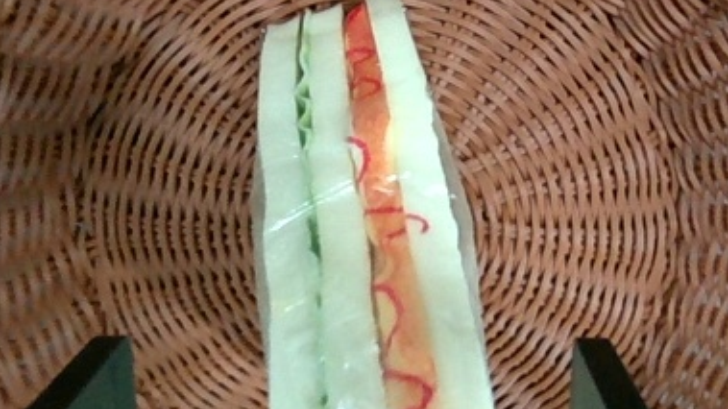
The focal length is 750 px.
how far left-right is the sandwich near (356, 281) relative to the hand
In centimeters, please.
Approximately 0.2 centimeters to the left.
how far left-right is the basket near (659, 127) relative to the hand
In centimeters, please.
Approximately 10.1 centimeters to the right.
Would a 20 centimeters advance of the TCP along its approach vector fall short of the basket near (659, 127)?
Nope
Is the gripper going to be short of the sandwich near (356, 281) even after moving 5 centimeters in the direction it points?
Nope
